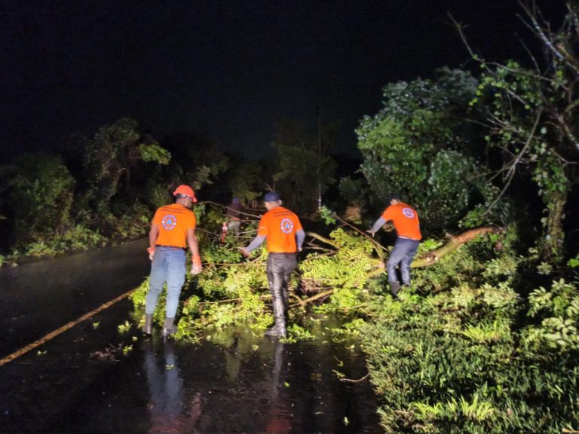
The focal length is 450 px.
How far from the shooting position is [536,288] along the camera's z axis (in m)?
6.01

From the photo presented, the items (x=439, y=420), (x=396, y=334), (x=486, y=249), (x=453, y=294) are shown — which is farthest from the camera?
(x=486, y=249)

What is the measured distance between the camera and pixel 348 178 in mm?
18859

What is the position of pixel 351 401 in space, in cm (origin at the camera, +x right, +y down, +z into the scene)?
(55, 165, 397)

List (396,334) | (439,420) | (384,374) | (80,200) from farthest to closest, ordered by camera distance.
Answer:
(80,200)
(396,334)
(384,374)
(439,420)

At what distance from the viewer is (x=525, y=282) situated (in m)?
6.30

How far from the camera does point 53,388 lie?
4180mm

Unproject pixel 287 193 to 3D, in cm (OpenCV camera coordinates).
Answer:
(-15, -194, 3644)

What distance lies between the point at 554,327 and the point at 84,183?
1590 cm

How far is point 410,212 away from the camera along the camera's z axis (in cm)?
691

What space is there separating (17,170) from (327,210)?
30.7 ft

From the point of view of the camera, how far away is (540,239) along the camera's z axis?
6957 millimetres

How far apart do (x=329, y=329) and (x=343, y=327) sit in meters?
0.21

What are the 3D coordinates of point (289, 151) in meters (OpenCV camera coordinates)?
(-0.03, -4.72, 32.22)

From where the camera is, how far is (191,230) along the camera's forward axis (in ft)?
18.2

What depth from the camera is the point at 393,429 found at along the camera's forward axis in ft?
11.3

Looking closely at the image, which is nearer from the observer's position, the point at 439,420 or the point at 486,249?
the point at 439,420

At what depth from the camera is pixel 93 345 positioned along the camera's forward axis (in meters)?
5.34

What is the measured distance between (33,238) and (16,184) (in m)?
1.56

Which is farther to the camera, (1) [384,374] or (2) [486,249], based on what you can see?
(2) [486,249]

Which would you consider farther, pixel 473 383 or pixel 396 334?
pixel 396 334

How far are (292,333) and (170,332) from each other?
1.56 metres

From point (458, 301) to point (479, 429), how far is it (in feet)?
9.91
